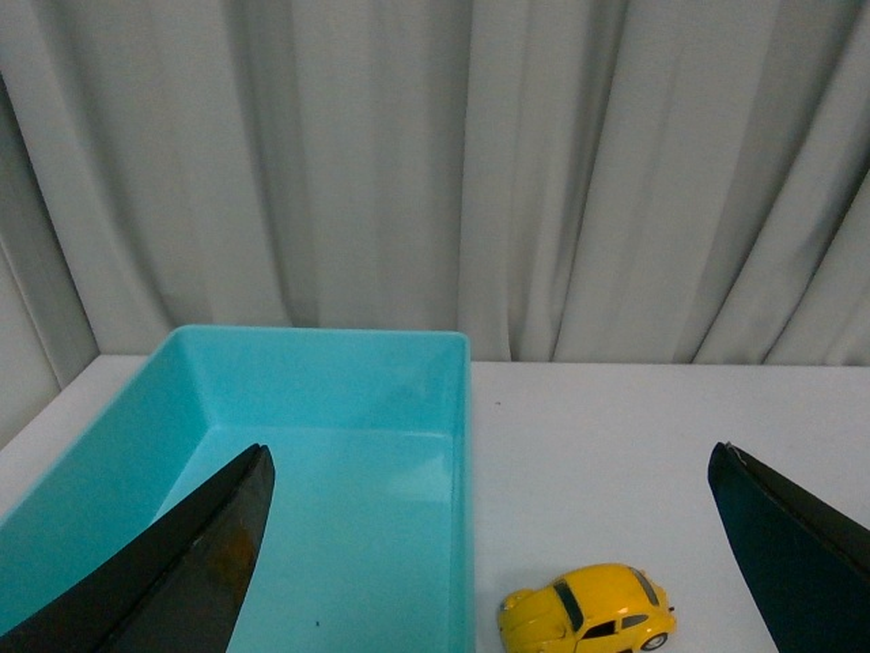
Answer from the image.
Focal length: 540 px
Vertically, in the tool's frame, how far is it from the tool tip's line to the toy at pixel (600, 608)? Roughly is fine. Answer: down: 8 inches
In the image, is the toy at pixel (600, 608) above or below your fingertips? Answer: below
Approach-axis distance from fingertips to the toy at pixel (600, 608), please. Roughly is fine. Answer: about 4 inches
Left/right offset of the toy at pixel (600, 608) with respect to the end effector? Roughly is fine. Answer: right: 3 inches
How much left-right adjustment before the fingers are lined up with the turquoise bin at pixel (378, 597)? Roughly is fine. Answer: left: 2 inches
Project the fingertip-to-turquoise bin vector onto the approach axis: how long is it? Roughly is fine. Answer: about 5 inches
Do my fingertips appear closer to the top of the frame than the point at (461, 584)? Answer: yes
